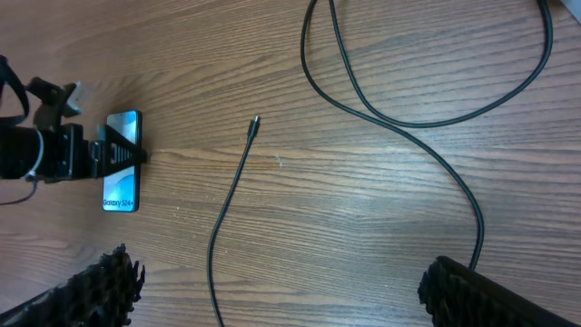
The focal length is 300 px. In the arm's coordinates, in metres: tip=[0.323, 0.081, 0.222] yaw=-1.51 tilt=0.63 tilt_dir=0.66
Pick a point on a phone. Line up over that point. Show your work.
Phone: at (122, 182)
Going straight down, the gripper lands at: (373, 212)
Gap right in the image ≈ -0.372 m
Gap up in the image ≈ 0.031 m
Image right, in the arm's axes = (cos(yaw), sin(yaw)) = (cos(-1.51), sin(-1.51)) = (0.061, -0.998)
Image up, in the arm's axes = (-sin(yaw), cos(yaw)) = (0.998, 0.061)
Move = gap right × image right + gap up × image up = -0.372 × (0.061, -0.998) + 0.031 × (0.998, 0.061) = (0.008, 0.373) m
New position = tip + move = (0.323, 0.081) + (0.008, 0.373) = (0.331, 0.454) m
Length of the move = √(0.008² + 0.373²) = 0.373 m
Lined up before the move (within 0.02 m)? 0.373 ≥ 0.02, so no
